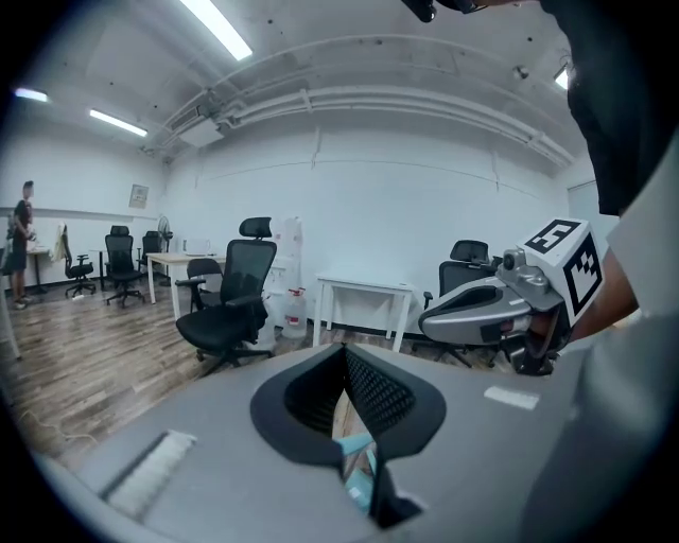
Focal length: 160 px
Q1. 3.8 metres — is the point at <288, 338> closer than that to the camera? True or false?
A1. True

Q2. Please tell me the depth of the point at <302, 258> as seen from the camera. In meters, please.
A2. 1.98 metres

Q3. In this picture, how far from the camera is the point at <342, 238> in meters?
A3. 1.87 metres

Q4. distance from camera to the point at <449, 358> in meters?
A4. 1.38 metres

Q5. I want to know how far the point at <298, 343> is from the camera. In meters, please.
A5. 1.56 metres

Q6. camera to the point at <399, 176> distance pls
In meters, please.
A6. 1.68 metres

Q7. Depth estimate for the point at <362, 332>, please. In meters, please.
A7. 1.91 metres

